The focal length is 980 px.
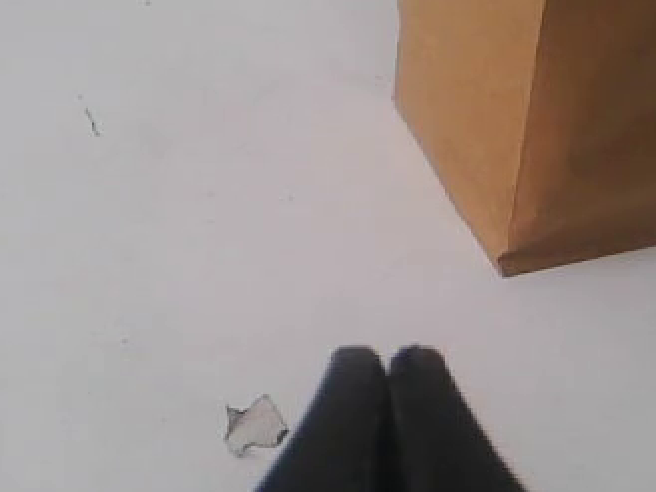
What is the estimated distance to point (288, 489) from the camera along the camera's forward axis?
0.09m

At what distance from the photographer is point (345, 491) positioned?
3.38 inches

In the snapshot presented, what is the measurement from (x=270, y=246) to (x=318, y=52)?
0.553ft

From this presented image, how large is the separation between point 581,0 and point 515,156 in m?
0.07

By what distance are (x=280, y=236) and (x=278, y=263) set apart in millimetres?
19

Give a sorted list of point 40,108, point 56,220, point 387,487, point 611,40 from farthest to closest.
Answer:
1. point 40,108
2. point 56,220
3. point 611,40
4. point 387,487

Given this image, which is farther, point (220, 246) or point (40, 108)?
point (40, 108)

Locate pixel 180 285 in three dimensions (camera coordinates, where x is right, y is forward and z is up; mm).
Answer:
(-59, 397, -16)

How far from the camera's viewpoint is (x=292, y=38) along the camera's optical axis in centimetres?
55.5

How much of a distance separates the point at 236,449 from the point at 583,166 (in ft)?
0.52

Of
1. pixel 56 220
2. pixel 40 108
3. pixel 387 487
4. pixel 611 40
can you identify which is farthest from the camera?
pixel 40 108

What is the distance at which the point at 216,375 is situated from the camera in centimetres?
35.9

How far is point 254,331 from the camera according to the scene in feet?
1.23

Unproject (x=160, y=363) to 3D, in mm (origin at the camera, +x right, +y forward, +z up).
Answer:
(-60, 364, -42)

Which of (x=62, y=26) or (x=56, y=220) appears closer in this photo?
(x=56, y=220)

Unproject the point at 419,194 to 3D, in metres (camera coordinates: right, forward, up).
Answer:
(0.041, 0.441, 0.023)

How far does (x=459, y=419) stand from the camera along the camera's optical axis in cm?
9.6

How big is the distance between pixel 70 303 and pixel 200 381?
69 millimetres

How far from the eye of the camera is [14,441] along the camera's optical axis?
338mm

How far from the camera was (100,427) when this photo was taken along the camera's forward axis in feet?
1.12

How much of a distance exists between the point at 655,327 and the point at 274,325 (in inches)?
5.68

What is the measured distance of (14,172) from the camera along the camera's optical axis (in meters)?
0.46

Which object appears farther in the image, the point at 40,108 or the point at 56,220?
the point at 40,108
